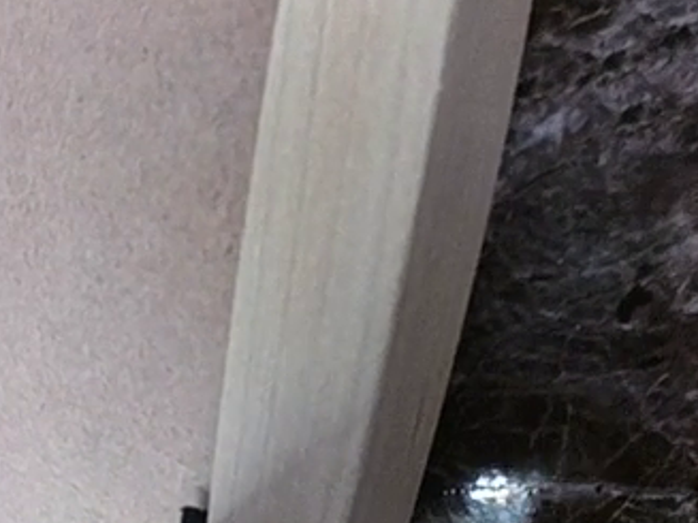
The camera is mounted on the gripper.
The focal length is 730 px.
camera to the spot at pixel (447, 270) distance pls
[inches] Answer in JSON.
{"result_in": 3.2}

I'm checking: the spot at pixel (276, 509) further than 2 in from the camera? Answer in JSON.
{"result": true}

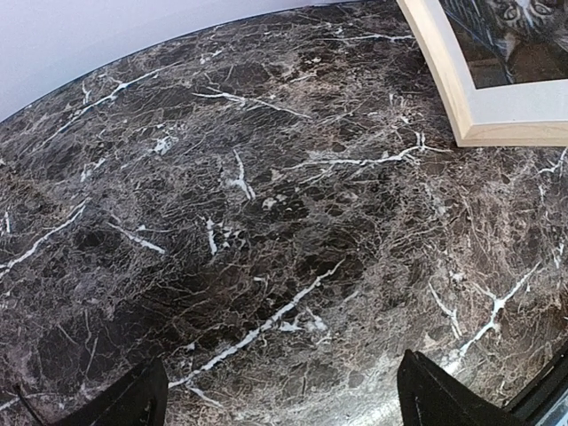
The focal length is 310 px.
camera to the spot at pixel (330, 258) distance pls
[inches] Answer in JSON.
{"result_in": 11.8}

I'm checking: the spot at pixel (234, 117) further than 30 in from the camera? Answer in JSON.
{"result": false}

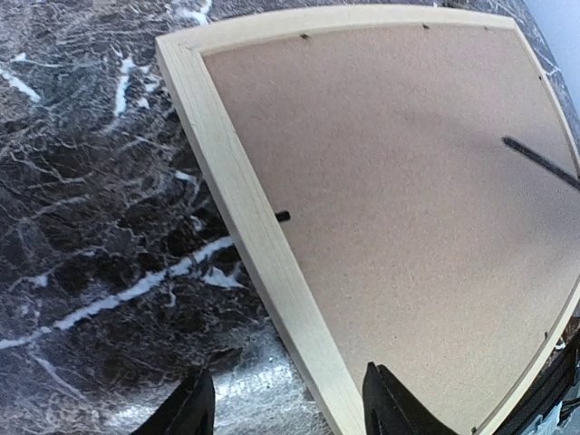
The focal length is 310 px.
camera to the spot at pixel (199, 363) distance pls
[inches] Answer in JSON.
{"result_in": 5.6}

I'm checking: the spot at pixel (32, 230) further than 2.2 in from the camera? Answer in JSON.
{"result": true}

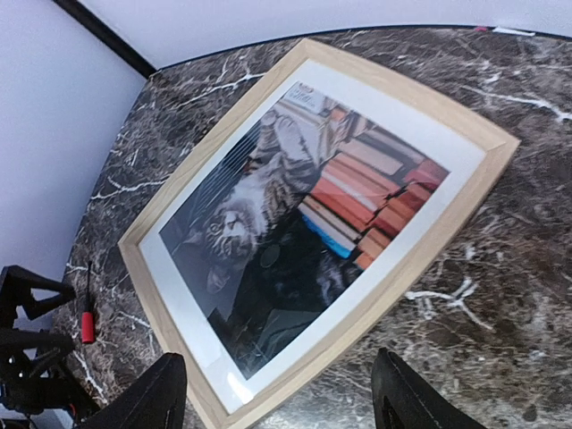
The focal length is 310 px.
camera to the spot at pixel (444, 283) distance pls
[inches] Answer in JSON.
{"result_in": 9.8}

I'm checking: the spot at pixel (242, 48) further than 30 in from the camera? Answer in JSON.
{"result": false}

